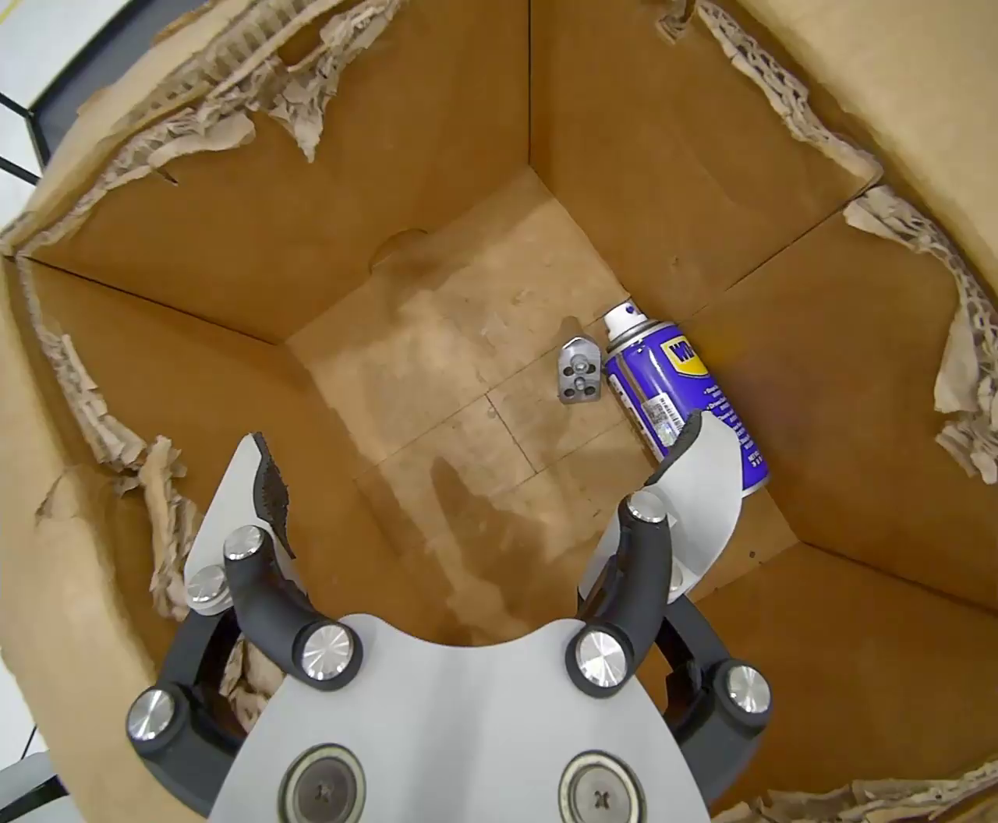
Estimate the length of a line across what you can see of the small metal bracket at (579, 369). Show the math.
Real size ≈ 2.5 cm
Edge pixels: (557, 369), (601, 369)
Size in pixels = 601 − 557 = 44 px
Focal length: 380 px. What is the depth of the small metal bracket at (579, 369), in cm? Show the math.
Distance = focal length × real size ÷ size in pixels = 380 × 2.5 ÷ 44 = 21.6 cm
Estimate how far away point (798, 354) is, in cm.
12.8
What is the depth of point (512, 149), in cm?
21.6
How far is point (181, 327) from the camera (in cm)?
18.4
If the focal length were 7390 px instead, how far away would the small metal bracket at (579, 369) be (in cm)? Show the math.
Distance = focal length × real size ÷ size in pixels = 7390 × 2.5 ÷ 44 = 419.9 cm
